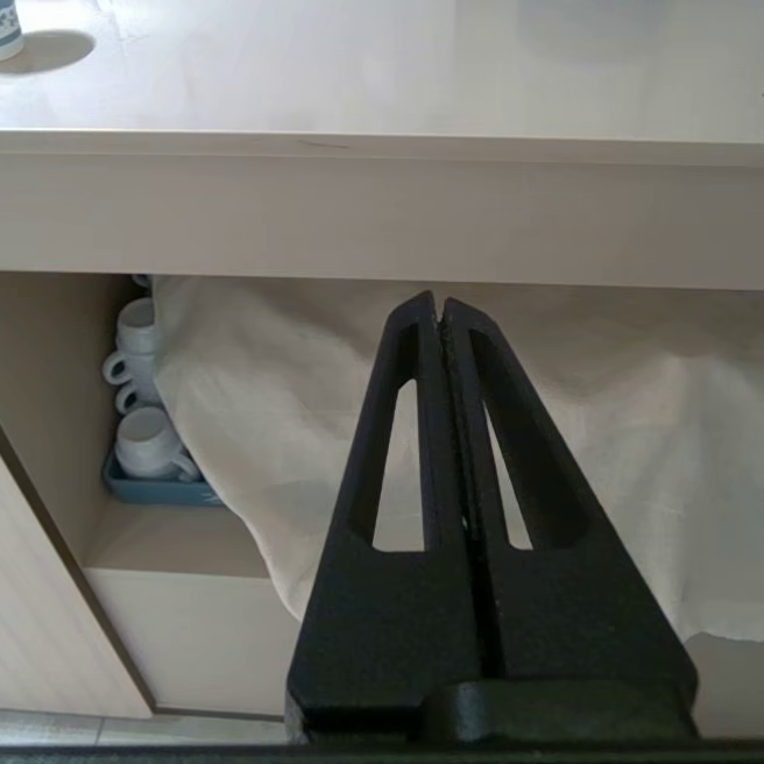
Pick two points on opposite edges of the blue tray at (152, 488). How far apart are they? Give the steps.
Real span ≈ 12.1 cm
Opposite edges: (103, 472), (206, 506)
Span in the image = sqrt((206 - 103)^2 + (506 - 472)^2) = 108 px
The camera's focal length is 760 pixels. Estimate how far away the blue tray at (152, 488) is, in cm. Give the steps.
Depth = focal length * real span / span in the image = 760 * 12.1 / 108 = 85.1 cm
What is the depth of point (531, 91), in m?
0.463
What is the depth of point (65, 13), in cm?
58.2
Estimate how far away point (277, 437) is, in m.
0.768
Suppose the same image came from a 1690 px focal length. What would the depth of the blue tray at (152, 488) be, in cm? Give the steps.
Depth = focal length * real span / span in the image = 1690 * 12.1 / 108 = 189.3 cm
